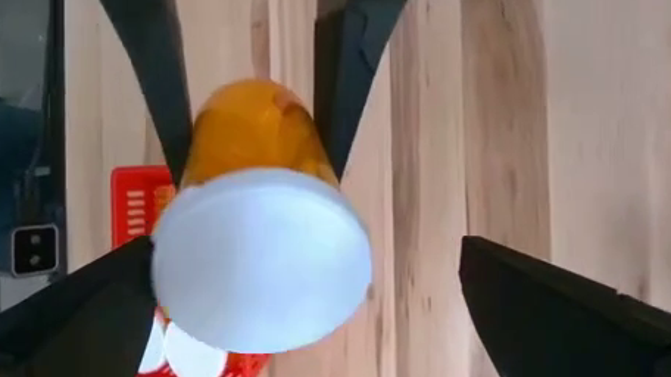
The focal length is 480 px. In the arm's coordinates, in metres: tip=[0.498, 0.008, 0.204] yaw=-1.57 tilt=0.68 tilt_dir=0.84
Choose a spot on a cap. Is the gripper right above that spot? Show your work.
Cap: at (262, 256)
Where the gripper would land: (315, 253)
Offset right in the picture ≈ -0.002 m
Offset up in the picture ≈ 0.001 m
Picture right, in the arm's axes = (cos(yaw), sin(yaw)) = (cos(-1.57), sin(-1.57)) = (0.001, -1.000)
Picture up, in the arm's axes = (-sin(yaw), cos(yaw)) = (1.000, 0.001)
Move = offset right × picture right + offset up × picture up = -0.002 × (0.001, -1.000) + 0.001 × (1.000, 0.001) = (0.001, 0.002) m
Target = tip + move = (0.498, 0.008) + (0.001, 0.002) = (0.499, 0.010) m
Distance to move = √(0.001² + 0.002²) = 0.002 m
Lined up (within 0.02 m)? 0.002 < 0.02, so yes
